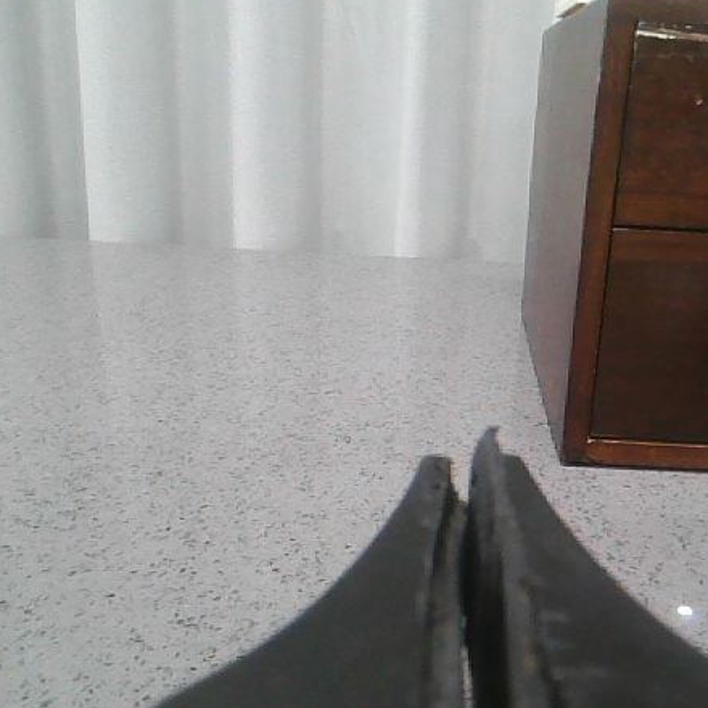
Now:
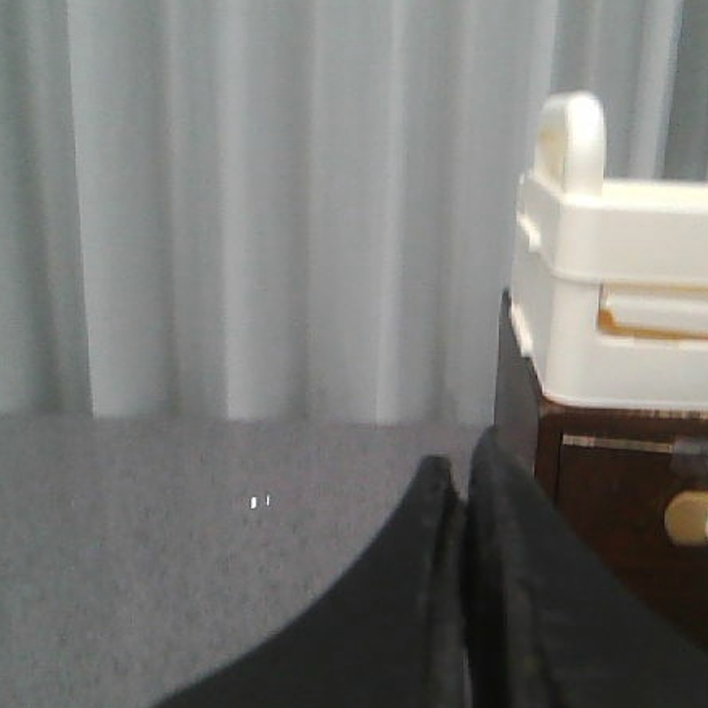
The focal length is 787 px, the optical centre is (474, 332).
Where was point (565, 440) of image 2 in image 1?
[640, 31]
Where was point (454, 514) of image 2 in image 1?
on the gripper
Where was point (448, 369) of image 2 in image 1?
[473, 199]
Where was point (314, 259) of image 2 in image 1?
[330, 64]
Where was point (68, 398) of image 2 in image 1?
[62, 223]
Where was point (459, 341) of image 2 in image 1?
[486, 166]
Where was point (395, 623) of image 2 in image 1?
on the gripper
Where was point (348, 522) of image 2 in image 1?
[364, 316]
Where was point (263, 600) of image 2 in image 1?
[269, 360]
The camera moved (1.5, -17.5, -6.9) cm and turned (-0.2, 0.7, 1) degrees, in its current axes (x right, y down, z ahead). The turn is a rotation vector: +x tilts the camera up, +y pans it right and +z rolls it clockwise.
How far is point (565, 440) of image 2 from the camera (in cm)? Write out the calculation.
Match in image 1: (640, 31)
Lens distortion: small
Without the rotation = (640, 31) rotated by (0.2, -0.7, -1) degrees = (625, 26)
Disparity in y = 26 - 440 = -414 px
Pixels from centre = 26 - 332 = -306 px
Depth = (focal length * move down - pixels from centre * move ahead) / disparity = (787 * (-17.5) - (-306) * (-6.9)) / (-414) = (-13772.5 - 2111.4) / (-414) = -15883.9 / (-414) = 38.4 cm
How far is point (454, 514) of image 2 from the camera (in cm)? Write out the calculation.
Match in image 1: it moves with the camera, so can't triangulate
Depth ~ 11.6 cm
